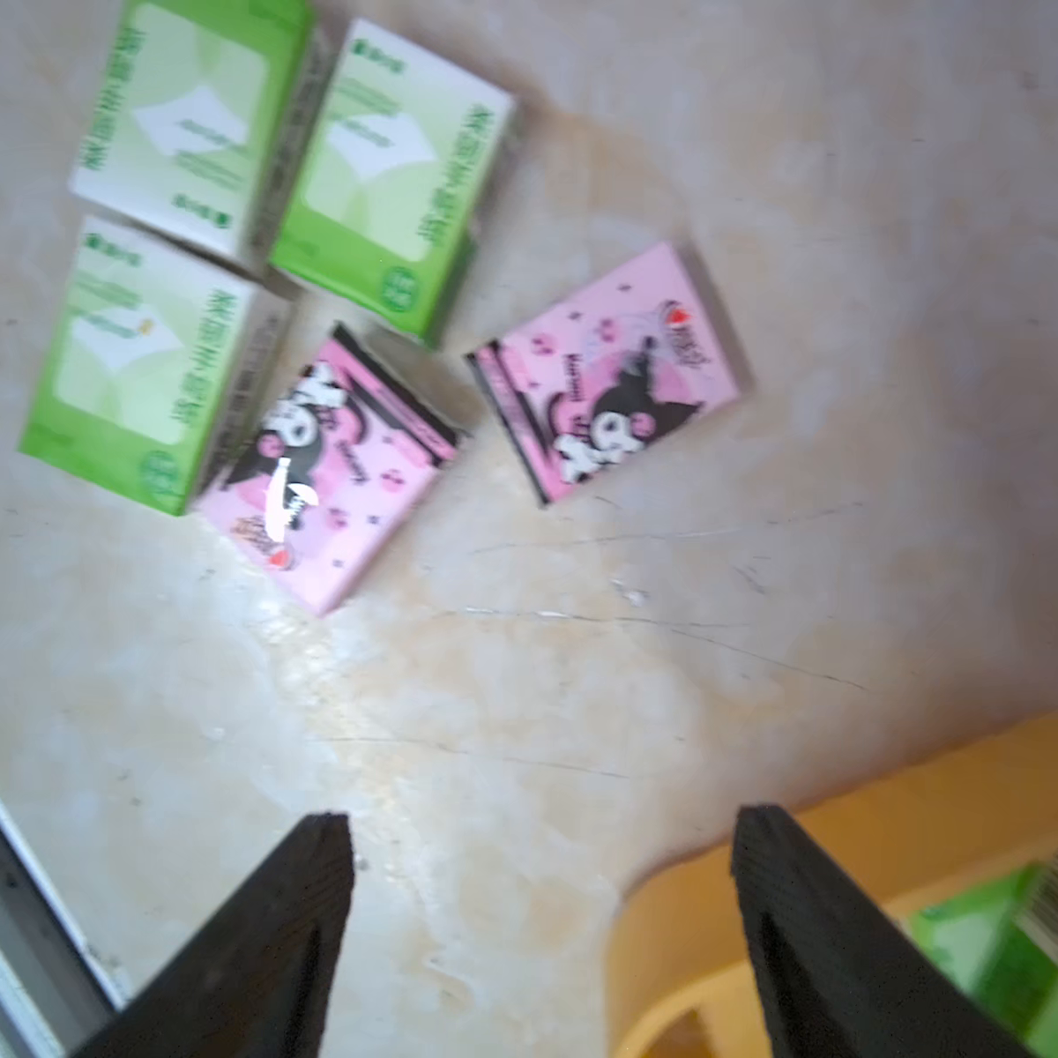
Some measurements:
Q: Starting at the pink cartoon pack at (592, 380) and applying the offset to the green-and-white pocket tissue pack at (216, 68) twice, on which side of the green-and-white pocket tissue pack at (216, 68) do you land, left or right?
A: Left
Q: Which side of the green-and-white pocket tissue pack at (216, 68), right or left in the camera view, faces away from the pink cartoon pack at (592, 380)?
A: Left
